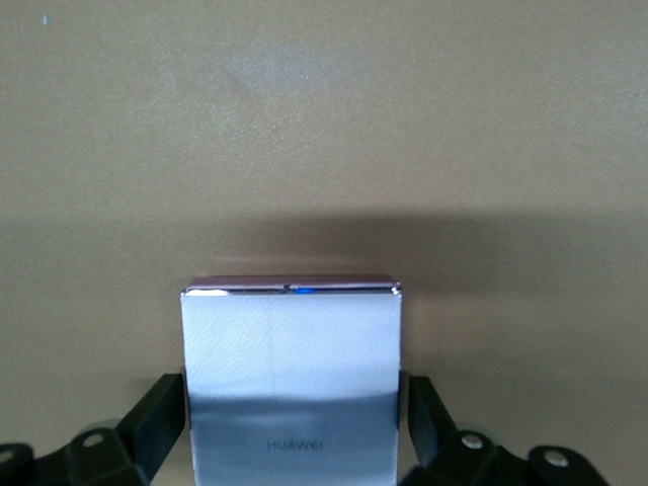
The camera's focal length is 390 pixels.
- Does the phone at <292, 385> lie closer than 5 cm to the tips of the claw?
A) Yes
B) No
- A
